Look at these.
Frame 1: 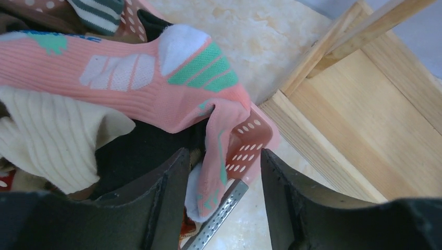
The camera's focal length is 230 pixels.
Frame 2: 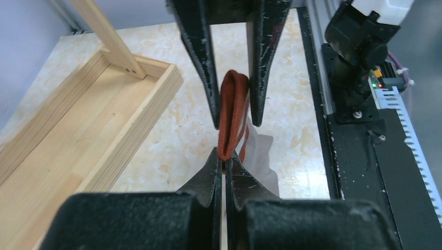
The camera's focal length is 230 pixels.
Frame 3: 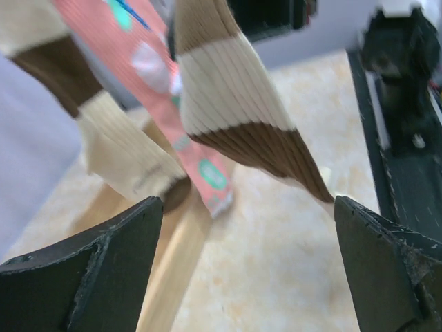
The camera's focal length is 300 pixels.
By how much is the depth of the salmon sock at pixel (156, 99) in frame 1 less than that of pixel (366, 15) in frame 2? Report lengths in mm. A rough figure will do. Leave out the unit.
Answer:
132
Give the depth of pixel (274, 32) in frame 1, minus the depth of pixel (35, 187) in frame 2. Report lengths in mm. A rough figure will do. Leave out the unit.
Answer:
-76
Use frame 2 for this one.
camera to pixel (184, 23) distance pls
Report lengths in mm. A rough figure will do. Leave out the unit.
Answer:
112
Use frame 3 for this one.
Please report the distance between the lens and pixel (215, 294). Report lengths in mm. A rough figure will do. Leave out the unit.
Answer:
376
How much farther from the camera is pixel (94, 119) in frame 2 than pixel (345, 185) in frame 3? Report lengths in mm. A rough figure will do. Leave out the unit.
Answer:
88
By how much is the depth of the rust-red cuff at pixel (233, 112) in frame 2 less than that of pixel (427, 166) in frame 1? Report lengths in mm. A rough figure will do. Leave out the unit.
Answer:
239
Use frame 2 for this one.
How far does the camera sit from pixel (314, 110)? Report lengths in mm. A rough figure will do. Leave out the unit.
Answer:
419
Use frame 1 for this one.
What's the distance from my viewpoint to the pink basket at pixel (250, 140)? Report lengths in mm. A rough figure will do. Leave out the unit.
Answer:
265
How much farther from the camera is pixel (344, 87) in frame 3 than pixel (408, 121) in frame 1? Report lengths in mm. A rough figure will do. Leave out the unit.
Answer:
169
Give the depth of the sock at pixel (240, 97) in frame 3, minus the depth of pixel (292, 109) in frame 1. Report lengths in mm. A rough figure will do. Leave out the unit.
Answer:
-154
